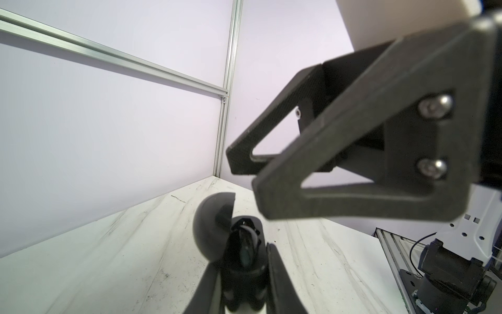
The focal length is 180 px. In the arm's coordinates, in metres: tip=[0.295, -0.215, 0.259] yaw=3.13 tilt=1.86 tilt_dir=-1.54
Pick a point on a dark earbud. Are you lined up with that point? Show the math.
Dark earbud: at (246, 245)
Where the gripper would land, going straight down: (247, 254)
Error right in the picture: about -0.003 m
Error up in the picture: about -0.014 m, ignoring height (the point only appears above the landing spot because of the viewpoint)
Picture right, in the arm's axes = (cos(yaw), sin(yaw)) = (cos(3.13), sin(3.13)) = (-1.000, 0.012)
Picture up, in the arm's axes = (-sin(yaw), cos(yaw)) = (-0.012, -1.000)
Move = error right * picture right + error up * picture up = -0.003 * (-1.000, 0.012) + (-0.014) * (-0.012, -1.000) = (0.003, 0.014) m
New position = tip + move = (0.295, -0.215) + (0.003, 0.014) = (0.298, -0.201) m
Length of the move = sqrt(0.003^2 + 0.014^2) = 0.014 m
Lined up (within 0.02 m)? 0.014 < 0.02, so yes
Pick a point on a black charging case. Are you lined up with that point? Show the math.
Black charging case: at (244, 274)
Where the gripper would land, going straight down: (247, 254)
Error right in the picture: about -0.003 m
Error up in the picture: about -0.023 m
Picture right, in the arm's axes = (cos(yaw), sin(yaw)) = (cos(3.13), sin(3.13)) = (-1.000, 0.012)
Picture up, in the arm's axes = (-sin(yaw), cos(yaw)) = (-0.012, -1.000)
Move = error right * picture right + error up * picture up = -0.003 * (-1.000, 0.012) + (-0.023) * (-0.012, -1.000) = (0.003, 0.023) m
New position = tip + move = (0.295, -0.215) + (0.003, 0.023) = (0.298, -0.192) m
Length of the move = sqrt(0.003^2 + 0.023^2) = 0.023 m
Lined up (within 0.02 m)? 0.023 >= 0.02, so no
